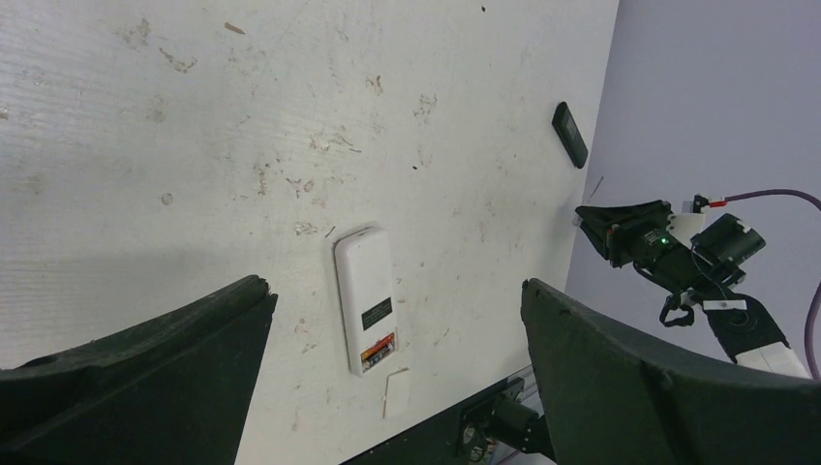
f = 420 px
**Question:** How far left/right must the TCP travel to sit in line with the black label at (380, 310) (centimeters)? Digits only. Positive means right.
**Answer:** -2.1

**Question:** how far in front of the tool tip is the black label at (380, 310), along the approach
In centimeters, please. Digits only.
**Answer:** 10.6

